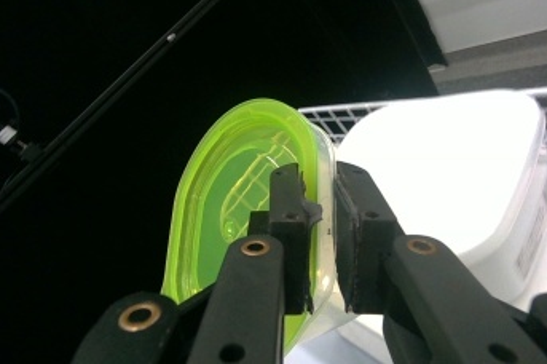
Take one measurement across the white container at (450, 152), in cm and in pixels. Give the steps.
Physical size ≈ 12.5 cm
Edge pixels: (387, 107), (546, 220)
Apparent size = √((546 − 387)² + (220 − 107)²) = 195 px
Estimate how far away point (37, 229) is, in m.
0.96
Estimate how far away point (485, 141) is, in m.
0.19
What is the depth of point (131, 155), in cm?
106.6
